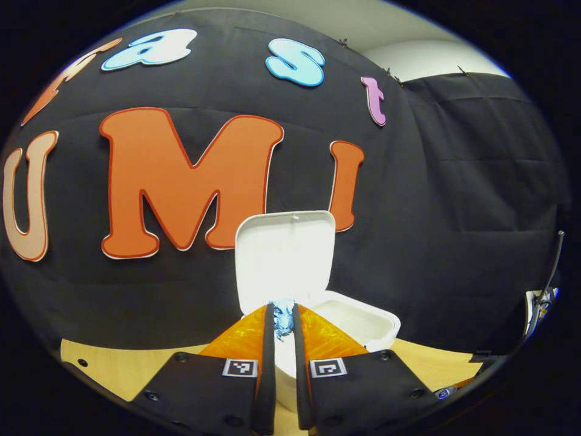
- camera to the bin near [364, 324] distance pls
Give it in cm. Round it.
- Maybe 28 centimeters.
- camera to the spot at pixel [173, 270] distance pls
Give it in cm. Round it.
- Maybe 30 centimeters.
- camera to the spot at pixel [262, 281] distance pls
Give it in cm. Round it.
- Maybe 28 centimeters.
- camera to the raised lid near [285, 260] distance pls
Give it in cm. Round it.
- Maybe 29 centimeters.
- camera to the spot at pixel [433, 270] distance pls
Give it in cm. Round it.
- Maybe 58 centimeters.
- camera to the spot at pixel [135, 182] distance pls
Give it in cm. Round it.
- Maybe 24 centimeters.
